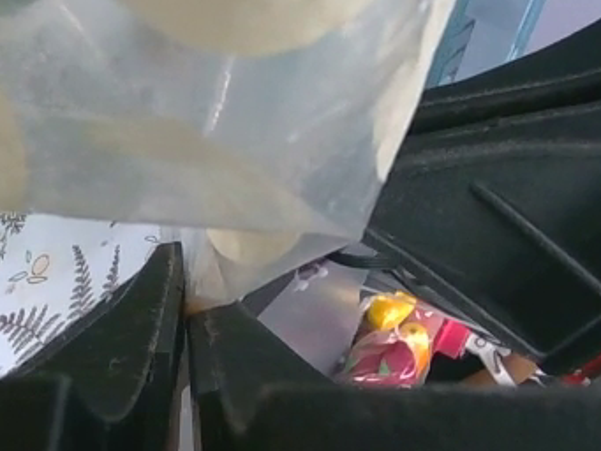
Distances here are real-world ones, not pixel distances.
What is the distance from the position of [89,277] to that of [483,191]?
14.3 centimetres

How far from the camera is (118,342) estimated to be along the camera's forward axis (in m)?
0.09

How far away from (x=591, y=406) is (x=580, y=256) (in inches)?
5.71

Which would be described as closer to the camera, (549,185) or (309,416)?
(309,416)

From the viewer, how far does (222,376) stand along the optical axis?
0.262ft

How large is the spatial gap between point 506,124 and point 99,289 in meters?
0.16

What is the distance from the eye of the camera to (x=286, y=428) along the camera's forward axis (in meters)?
0.03

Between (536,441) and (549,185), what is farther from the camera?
(549,185)

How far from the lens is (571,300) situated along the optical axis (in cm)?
17.6

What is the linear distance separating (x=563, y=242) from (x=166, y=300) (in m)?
0.10

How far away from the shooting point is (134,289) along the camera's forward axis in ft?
0.37

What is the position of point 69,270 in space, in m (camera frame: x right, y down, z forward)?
(-0.077, 0.015, 0.224)

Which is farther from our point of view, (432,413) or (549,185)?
(549,185)

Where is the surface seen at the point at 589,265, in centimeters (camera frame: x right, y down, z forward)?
(6.6, 0.9, 17.4)

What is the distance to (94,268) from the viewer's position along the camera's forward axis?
23.8cm

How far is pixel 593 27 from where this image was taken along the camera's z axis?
0.575 feet

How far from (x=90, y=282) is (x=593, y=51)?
17.0 cm

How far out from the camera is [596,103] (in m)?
0.16

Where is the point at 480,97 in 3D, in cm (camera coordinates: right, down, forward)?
(3.9, -2.8, 15.8)

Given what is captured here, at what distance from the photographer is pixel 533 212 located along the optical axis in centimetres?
16.4
